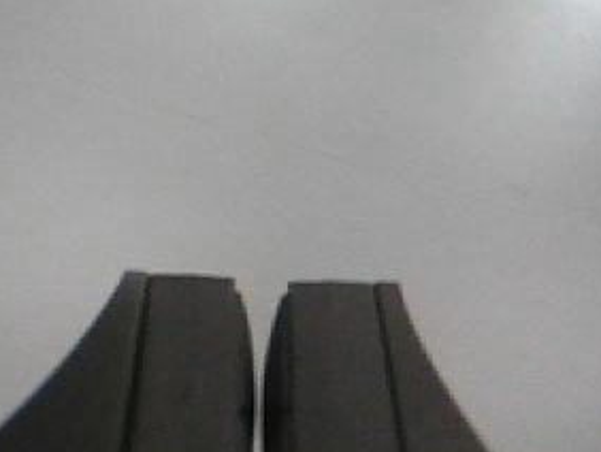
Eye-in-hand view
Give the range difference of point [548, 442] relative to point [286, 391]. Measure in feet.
4.0
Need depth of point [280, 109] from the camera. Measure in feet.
5.1
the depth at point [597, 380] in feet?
4.6
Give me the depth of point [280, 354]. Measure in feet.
0.4
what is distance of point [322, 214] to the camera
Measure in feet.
4.7
